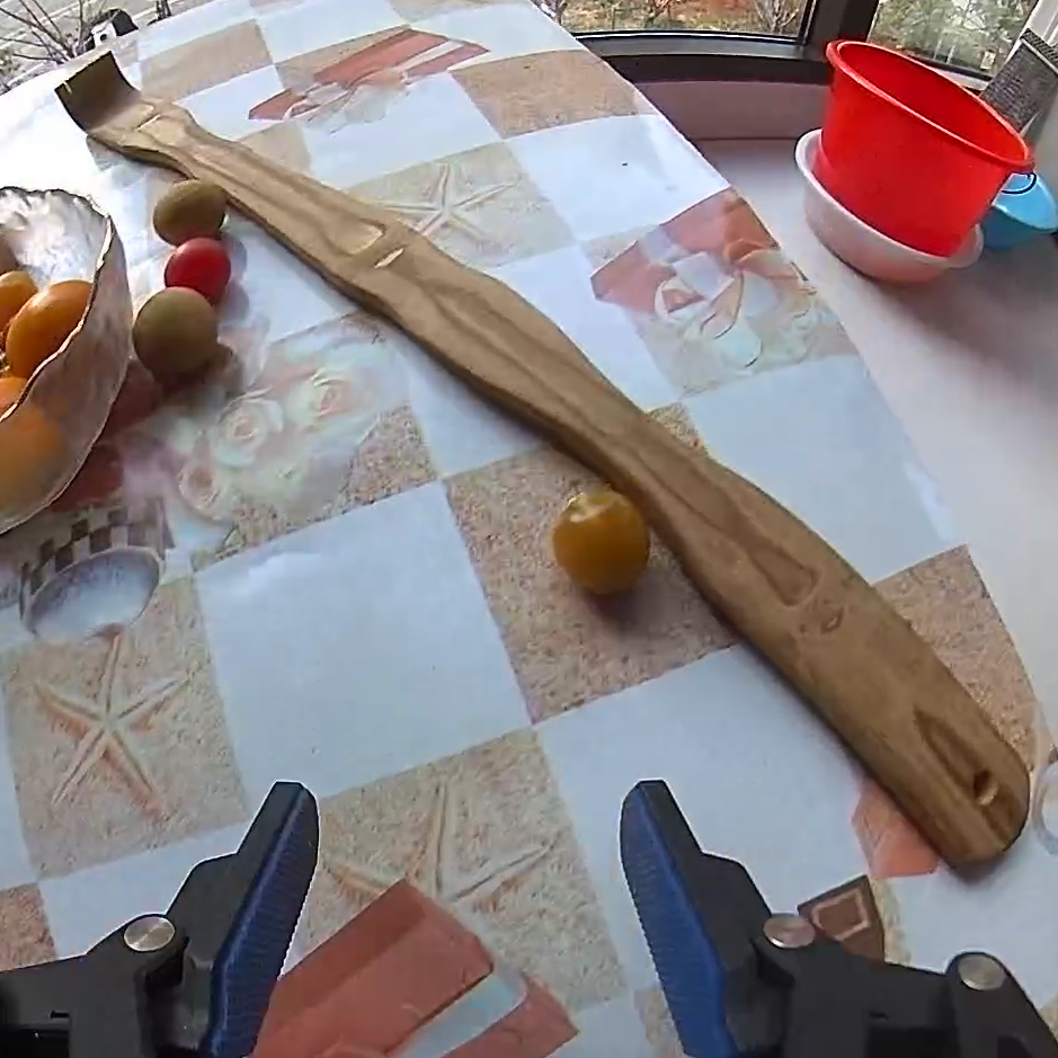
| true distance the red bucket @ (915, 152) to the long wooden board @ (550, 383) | 92 centimeters |
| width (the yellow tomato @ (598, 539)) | 2 centimeters |
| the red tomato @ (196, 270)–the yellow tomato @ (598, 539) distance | 14 centimeters |
